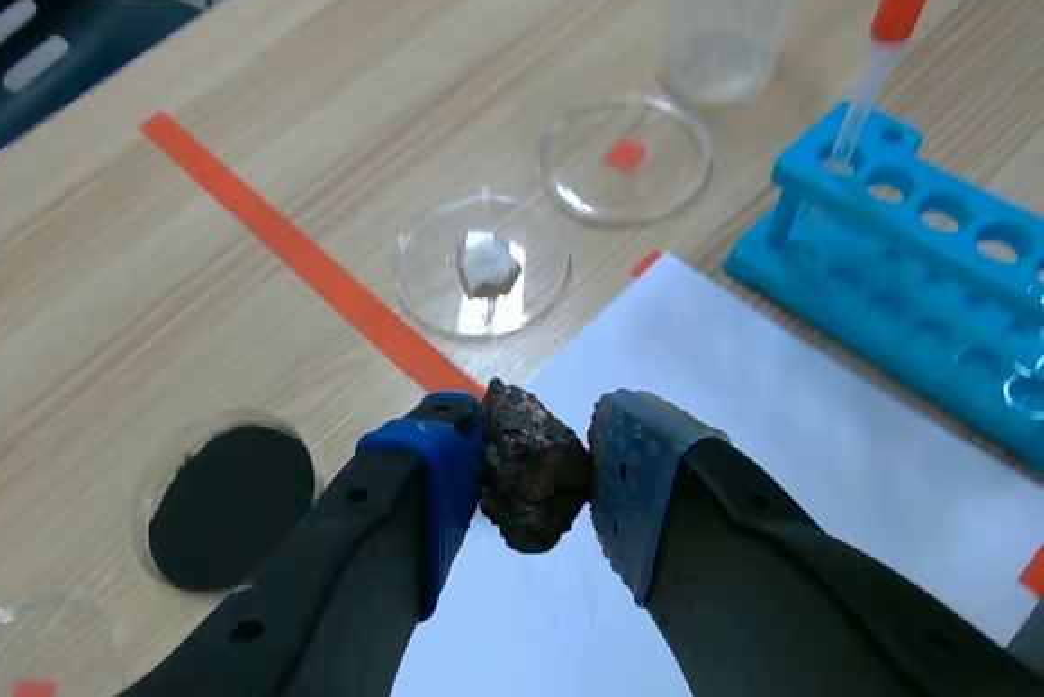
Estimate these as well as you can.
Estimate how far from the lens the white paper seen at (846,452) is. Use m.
Around 0.297 m.

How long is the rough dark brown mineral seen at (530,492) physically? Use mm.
Around 29 mm.

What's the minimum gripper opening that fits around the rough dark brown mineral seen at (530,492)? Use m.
Around 0.021 m.

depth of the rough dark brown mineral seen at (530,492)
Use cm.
Around 13.4 cm.

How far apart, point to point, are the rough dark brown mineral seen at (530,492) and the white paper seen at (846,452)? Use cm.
Around 21.9 cm.

